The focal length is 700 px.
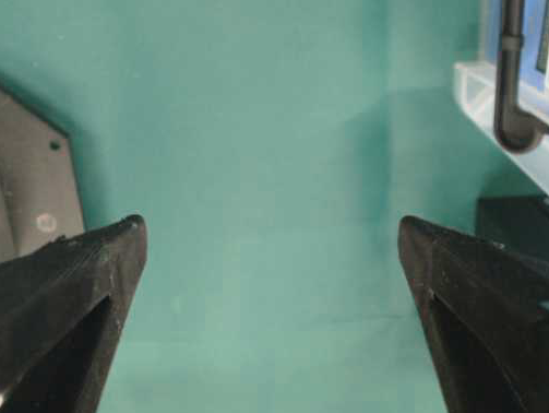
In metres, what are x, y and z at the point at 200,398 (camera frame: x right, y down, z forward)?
(-0.049, 0.126, 0.456)

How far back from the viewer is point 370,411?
0.471 m

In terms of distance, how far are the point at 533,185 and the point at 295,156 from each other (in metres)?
0.143

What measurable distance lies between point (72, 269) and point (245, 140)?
0.273 m

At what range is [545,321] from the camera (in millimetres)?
96

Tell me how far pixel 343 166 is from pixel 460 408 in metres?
0.278

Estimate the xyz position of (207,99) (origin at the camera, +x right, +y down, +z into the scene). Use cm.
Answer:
(-3.6, -5.8, 37.9)

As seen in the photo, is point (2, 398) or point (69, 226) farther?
point (69, 226)

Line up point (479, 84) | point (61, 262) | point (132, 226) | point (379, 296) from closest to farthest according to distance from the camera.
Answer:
point (61, 262)
point (132, 226)
point (479, 84)
point (379, 296)

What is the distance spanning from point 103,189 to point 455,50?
21.0cm

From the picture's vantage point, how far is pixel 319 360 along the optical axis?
0.451 m

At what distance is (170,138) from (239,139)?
0.038 m

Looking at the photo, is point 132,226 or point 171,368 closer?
point 132,226

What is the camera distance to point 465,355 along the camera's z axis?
0.134m

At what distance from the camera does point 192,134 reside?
38.6 cm

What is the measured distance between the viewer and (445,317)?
5.51 inches

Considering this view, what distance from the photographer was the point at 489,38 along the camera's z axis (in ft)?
1.205

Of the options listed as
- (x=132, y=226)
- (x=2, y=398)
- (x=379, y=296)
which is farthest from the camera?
(x=379, y=296)

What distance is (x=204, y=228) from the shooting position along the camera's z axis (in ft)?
1.340

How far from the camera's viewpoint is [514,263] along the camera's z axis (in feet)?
0.403

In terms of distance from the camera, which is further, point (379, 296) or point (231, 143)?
point (379, 296)

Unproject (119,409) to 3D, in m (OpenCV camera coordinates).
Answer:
(-0.102, 0.133, 0.456)

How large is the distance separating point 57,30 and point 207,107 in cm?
8.8
